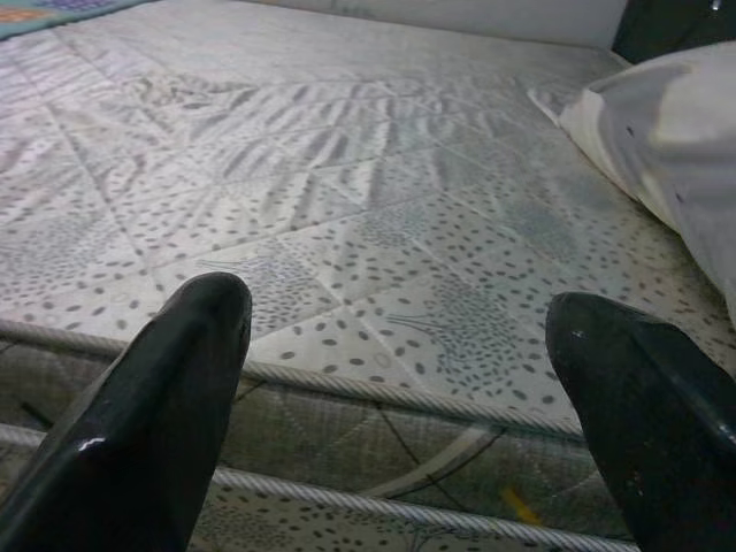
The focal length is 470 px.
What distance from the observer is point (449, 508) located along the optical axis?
283 mm

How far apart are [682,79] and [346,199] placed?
14.33 inches

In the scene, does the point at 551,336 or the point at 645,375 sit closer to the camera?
the point at 645,375

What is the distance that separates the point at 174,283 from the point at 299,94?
48.1cm

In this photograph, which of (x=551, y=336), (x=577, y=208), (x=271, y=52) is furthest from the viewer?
(x=271, y=52)

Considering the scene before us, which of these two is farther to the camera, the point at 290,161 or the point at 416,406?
the point at 290,161

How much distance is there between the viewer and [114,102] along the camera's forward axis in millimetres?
611

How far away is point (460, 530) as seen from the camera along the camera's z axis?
0.292 m

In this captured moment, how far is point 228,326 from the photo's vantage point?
0.087 meters

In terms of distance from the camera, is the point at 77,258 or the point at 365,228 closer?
the point at 77,258

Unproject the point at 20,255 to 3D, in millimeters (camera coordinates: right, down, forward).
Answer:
(-255, -15, 339)

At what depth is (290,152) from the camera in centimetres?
53.9

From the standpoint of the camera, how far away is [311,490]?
0.925ft

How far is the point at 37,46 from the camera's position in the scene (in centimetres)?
79.0

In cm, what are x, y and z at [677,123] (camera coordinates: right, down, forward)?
(28.4, -14.2, 43.8)

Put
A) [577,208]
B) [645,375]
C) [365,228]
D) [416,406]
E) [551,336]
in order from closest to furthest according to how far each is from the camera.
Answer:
[645,375], [551,336], [416,406], [365,228], [577,208]

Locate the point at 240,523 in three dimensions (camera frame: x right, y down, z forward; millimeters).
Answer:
(-91, 172, 327)

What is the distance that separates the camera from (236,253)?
0.367m

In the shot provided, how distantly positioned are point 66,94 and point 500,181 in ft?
1.874

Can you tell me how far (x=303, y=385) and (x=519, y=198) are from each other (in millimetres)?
344

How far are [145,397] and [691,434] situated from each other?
0.234ft

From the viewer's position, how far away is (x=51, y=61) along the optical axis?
0.731 metres

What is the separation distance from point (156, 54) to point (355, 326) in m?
0.750
